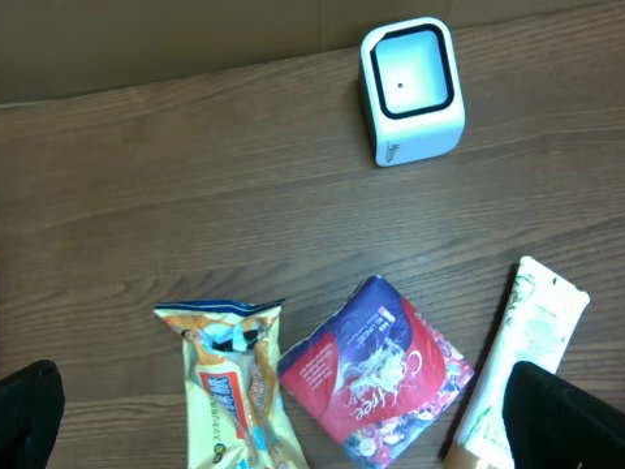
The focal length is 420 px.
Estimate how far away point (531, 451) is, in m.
0.079
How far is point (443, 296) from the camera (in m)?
0.429
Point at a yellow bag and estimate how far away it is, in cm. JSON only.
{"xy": [241, 435], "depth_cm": 40.0}
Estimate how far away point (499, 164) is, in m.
0.457
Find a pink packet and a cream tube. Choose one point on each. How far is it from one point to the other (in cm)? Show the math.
Pink packet: pixel (374, 373), depth ≈ 35.9 cm
Cream tube: pixel (548, 301), depth ≈ 39.4 cm
Difference across the image ≈ 18.1 cm
Depth difference = 39.4 - 35.9 = 3.5 cm
Straight-line distance = sqrt(difference across the image^2 + depth difference^2) = sqrt(18.1^2 + 3.5^2) = 18.4 cm
